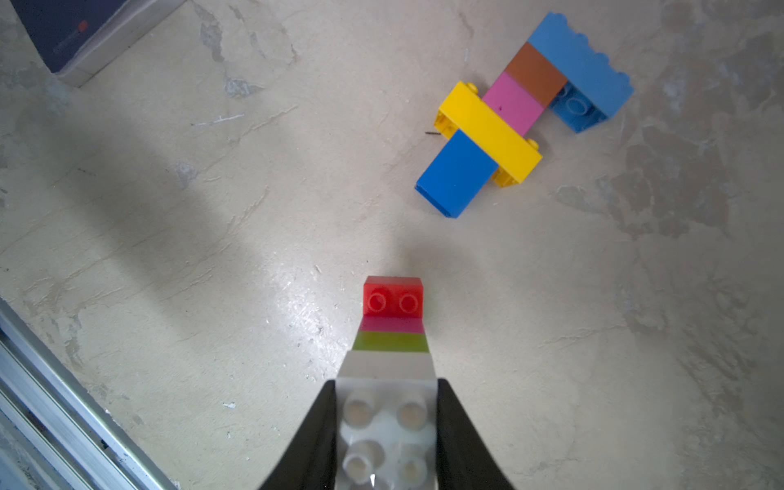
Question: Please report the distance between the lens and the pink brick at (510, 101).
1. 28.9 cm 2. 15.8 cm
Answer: 2

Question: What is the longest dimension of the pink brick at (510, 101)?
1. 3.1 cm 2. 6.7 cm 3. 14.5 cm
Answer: 1

